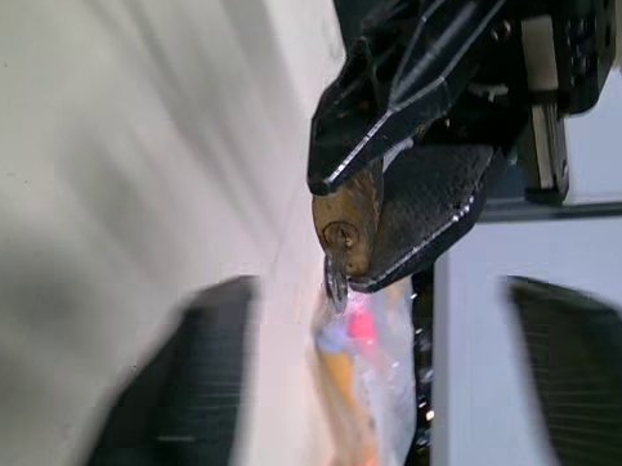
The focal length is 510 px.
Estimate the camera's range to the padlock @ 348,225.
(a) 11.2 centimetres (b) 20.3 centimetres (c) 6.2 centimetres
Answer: a
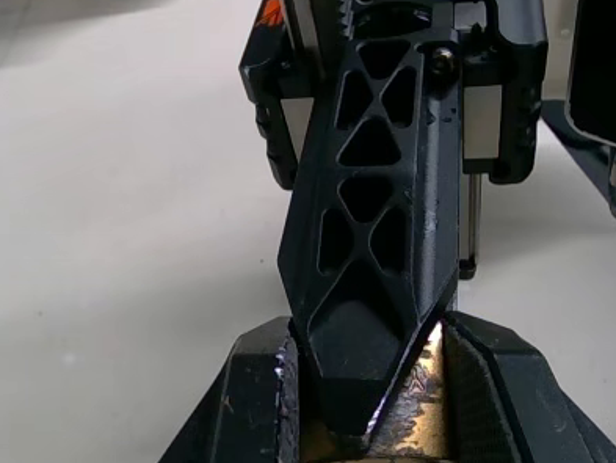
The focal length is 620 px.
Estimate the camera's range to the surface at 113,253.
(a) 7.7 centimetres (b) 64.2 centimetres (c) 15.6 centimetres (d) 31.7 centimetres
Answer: d
